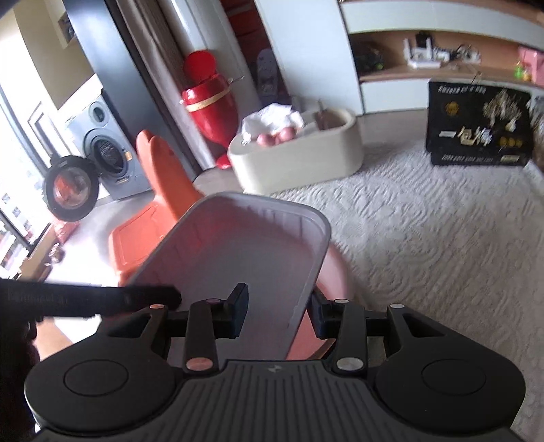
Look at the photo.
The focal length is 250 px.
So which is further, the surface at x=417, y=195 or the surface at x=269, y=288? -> The surface at x=417, y=195
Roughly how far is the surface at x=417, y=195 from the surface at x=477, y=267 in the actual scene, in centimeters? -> 16.1 cm
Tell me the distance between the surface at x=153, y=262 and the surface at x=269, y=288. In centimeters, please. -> 8.2 cm
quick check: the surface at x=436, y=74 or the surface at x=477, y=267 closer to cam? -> The surface at x=477, y=267
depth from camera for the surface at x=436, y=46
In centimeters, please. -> 122.9 cm
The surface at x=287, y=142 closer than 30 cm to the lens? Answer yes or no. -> No
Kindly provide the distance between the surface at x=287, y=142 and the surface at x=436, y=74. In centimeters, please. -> 153.6 cm
